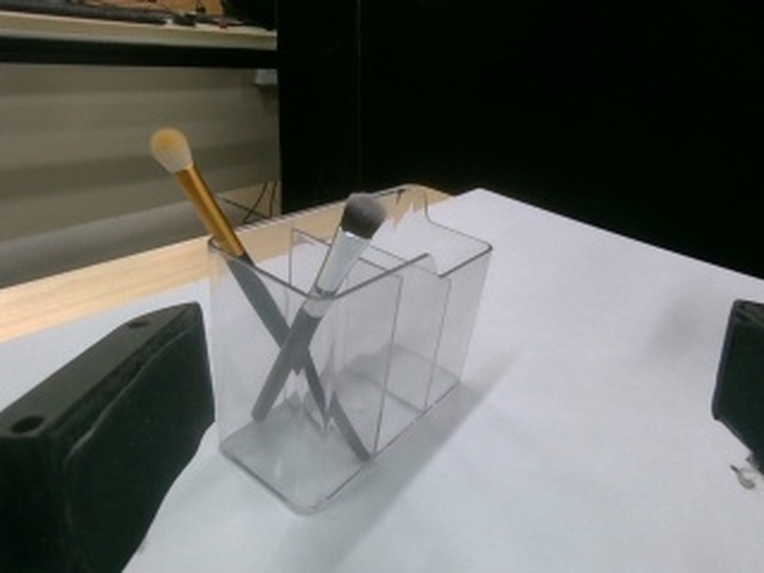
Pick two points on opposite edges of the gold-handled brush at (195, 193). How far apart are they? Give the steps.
Actual size ~ 4.4 cm
Endpoints: (160, 129), (225, 248)
Size in pixels = sqrt((225 - 160)**2 + (248 - 129)**2) = 136 px
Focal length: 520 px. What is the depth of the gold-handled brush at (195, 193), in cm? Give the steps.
Depth = focal length * actual size / size in pixels = 520 * 4.4 / 136 = 16.8 cm
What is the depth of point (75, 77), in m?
1.236
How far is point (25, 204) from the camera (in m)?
1.250
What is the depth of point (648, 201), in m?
1.094
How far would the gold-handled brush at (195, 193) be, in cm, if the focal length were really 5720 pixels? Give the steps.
Depth = focal length * actual size / size in pixels = 5720 * 4.4 / 136 = 185.1 cm
